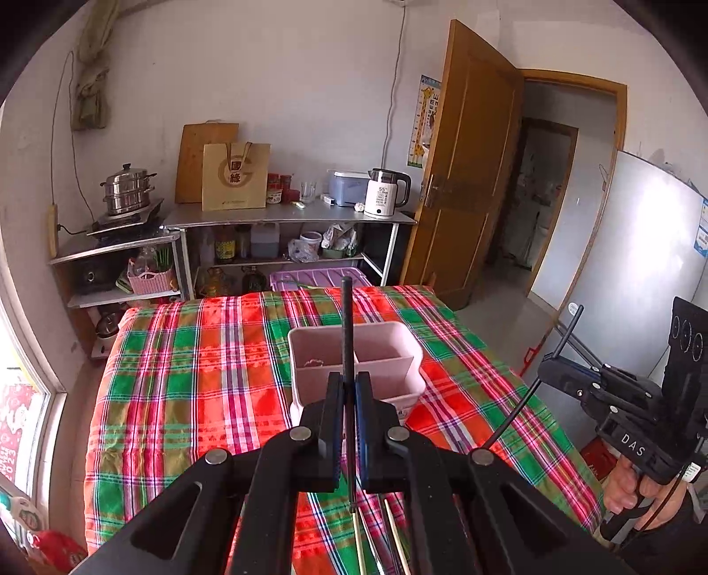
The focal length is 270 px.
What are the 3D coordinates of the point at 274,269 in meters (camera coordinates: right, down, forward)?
(-0.454, -0.240, 1.557)

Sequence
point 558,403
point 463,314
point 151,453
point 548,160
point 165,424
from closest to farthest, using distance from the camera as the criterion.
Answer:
point 151,453, point 165,424, point 558,403, point 463,314, point 548,160

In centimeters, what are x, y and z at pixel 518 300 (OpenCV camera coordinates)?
(178.7, -9.2, 250.0)

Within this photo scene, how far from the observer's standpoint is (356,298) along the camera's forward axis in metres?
0.647

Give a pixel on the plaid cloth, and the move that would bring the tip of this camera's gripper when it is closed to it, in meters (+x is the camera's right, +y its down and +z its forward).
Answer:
(199, 376), offset (-0.245, 0.074, 0.254)

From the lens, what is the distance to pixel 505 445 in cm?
34.8

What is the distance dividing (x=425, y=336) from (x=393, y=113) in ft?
4.996

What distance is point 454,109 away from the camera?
1043 millimetres

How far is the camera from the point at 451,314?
0.657 m

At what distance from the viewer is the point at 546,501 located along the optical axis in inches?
1.70

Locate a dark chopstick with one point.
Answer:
(346, 327)

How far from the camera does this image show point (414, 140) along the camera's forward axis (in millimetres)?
1527

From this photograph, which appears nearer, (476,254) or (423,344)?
(423,344)

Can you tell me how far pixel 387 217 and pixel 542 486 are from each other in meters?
1.233

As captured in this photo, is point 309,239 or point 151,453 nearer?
point 151,453

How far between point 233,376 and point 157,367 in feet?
0.481

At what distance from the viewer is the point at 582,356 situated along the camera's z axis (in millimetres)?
768

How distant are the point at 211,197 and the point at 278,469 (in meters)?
1.292

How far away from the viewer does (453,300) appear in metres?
1.985
